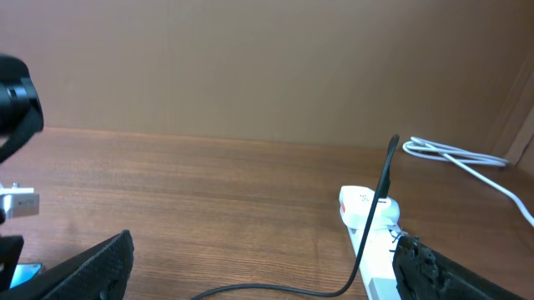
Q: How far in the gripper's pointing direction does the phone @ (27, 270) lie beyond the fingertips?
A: about 12.9 cm
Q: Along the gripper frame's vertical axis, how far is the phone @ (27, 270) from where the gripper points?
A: 16.1 cm down
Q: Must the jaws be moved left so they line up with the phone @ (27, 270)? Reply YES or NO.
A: YES
